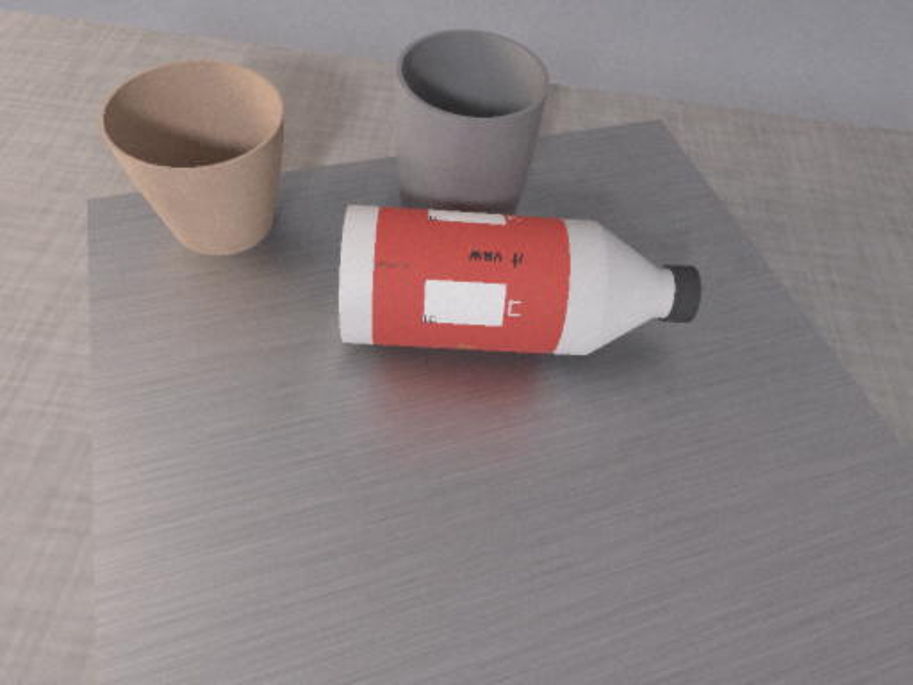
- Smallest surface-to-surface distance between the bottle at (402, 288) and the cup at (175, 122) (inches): 1.9
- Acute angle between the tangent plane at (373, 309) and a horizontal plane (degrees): 67
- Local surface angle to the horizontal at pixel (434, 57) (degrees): 90
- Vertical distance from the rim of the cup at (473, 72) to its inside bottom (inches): 3.7
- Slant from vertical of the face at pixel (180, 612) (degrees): 90
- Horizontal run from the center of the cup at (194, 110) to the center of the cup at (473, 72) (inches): 5.5
